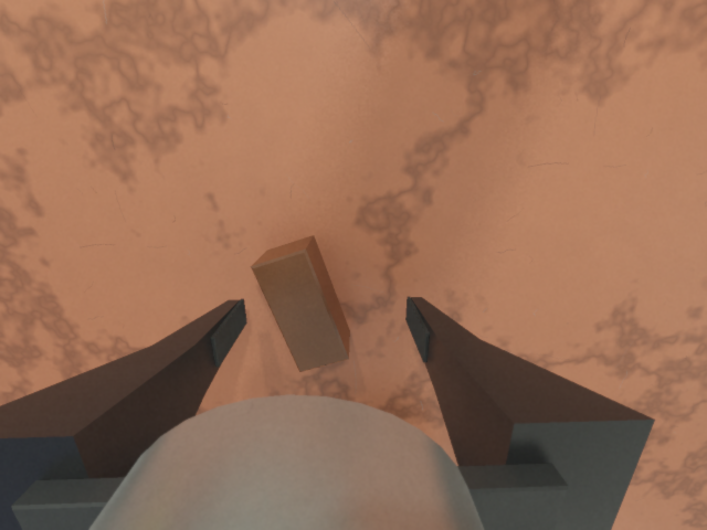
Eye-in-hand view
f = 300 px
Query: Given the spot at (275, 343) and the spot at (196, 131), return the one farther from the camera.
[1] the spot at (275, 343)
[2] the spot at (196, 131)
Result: 1
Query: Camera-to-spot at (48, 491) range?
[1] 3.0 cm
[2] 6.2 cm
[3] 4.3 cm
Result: 2
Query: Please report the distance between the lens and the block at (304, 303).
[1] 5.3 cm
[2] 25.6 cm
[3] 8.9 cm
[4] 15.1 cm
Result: 4
